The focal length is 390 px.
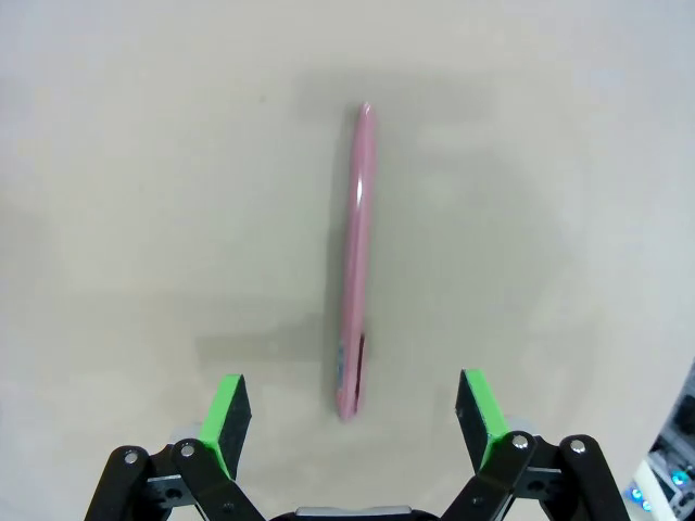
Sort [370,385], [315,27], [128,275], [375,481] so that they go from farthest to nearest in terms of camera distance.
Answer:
[375,481], [370,385], [128,275], [315,27]

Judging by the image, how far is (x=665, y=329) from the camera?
206mm

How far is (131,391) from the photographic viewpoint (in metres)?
0.174

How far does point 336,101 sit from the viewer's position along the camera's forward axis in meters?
0.145

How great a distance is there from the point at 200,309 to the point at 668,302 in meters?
0.278

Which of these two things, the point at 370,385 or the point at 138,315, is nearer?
the point at 138,315

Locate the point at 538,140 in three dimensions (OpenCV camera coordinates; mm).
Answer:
(86, -59, 159)

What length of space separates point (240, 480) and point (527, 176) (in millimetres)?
220

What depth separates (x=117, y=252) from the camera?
15.2 centimetres

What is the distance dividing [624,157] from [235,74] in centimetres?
19.2

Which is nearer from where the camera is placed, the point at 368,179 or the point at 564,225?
the point at 368,179

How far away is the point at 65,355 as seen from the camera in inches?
6.44

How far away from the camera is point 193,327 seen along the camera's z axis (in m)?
0.167

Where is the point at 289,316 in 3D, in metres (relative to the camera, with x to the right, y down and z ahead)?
(-0.026, 0.020, 0.171)

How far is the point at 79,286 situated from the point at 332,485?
173 millimetres

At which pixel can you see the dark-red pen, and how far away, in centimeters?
[355,266], 16.3 centimeters

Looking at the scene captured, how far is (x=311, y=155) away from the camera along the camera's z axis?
5.95 inches

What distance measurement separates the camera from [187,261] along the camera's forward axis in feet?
0.518
